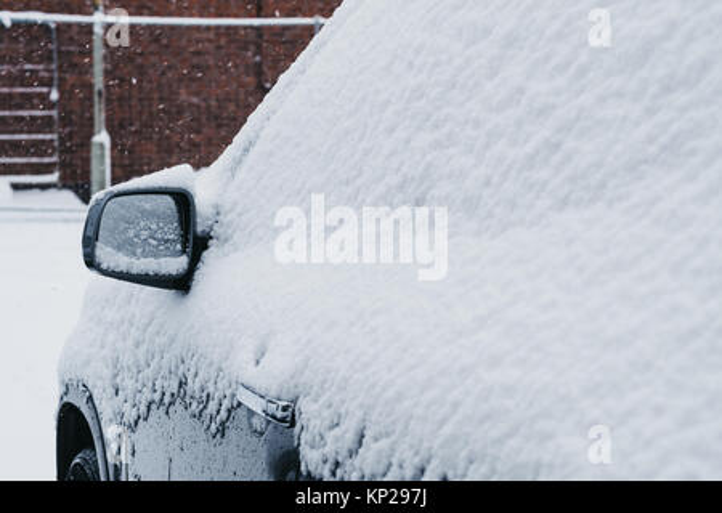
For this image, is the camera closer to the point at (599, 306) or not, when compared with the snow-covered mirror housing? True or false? True.
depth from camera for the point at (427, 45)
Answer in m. 2.70 m.
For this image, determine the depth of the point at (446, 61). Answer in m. 2.63 m.
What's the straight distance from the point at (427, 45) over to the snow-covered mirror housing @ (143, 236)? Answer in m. 0.75 m.
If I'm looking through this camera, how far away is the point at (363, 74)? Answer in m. 2.81 m.
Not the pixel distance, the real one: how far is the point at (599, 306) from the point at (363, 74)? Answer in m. 0.81 m.
